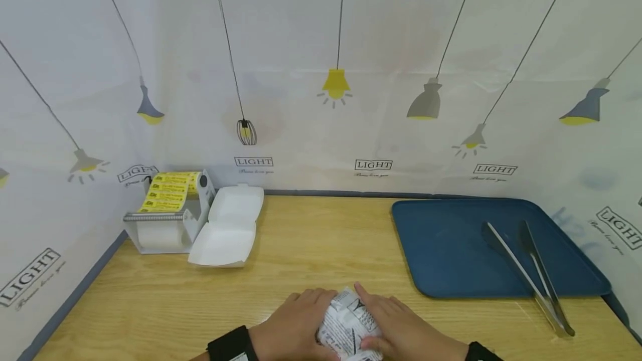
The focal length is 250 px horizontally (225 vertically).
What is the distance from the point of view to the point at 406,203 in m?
0.662

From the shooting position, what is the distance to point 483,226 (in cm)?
56.8

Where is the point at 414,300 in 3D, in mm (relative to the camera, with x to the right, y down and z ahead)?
(177, 251, 473)

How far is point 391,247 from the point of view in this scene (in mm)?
563

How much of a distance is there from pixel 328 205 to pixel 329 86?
1.076 ft

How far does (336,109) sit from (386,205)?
1.010ft

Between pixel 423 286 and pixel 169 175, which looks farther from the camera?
pixel 169 175

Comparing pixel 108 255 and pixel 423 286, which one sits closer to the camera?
pixel 423 286

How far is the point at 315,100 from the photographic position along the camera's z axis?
0.503 metres

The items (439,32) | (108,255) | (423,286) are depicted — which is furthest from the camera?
(108,255)

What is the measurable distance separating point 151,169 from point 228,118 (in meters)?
0.256

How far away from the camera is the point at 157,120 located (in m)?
0.512

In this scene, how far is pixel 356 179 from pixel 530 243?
15.53 inches

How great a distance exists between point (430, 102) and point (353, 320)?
0.466 m

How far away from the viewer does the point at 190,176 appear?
56.9 centimetres

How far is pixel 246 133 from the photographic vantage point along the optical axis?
0.558 metres

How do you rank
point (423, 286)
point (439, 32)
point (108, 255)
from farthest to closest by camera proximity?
point (108, 255) > point (423, 286) > point (439, 32)

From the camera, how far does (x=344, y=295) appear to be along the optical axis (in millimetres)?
439

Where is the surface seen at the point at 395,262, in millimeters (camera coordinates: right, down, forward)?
(160, 193, 536)

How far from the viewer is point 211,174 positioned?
0.637 metres

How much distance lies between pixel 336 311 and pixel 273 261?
0.190 meters

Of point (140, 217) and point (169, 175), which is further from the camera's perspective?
point (169, 175)

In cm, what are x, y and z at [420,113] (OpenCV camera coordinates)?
(20.8, -15.4, 52.1)
